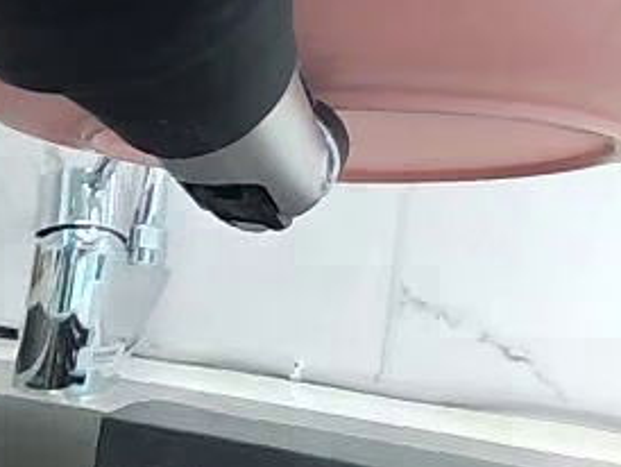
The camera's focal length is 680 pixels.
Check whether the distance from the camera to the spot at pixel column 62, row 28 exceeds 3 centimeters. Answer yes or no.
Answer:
yes
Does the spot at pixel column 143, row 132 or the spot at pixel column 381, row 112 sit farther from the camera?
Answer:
the spot at pixel column 381, row 112
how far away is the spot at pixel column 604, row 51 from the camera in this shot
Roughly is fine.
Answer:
8 centimeters
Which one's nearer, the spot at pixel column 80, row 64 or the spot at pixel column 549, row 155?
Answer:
the spot at pixel column 80, row 64
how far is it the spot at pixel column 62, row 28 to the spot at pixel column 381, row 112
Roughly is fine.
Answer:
7 centimeters
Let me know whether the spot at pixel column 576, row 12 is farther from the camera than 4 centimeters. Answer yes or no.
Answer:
yes
